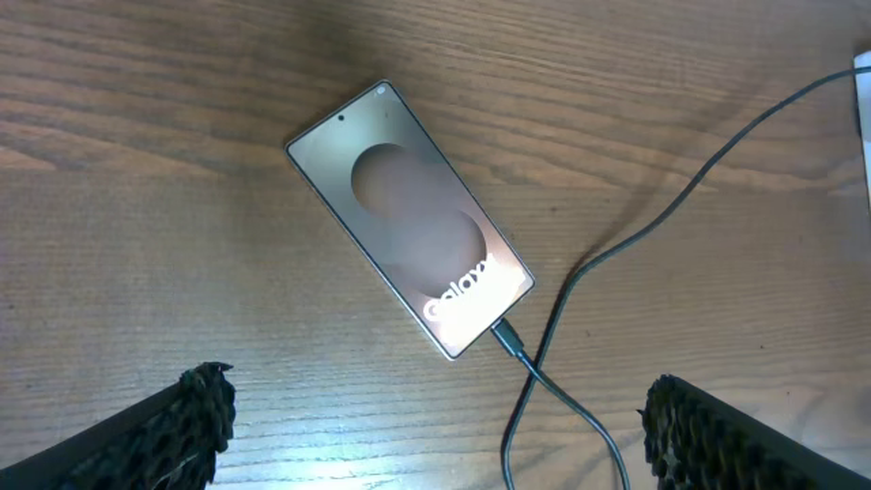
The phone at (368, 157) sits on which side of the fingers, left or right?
My answer: left.
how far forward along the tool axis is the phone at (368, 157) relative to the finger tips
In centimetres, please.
That'd be 18.9 cm.
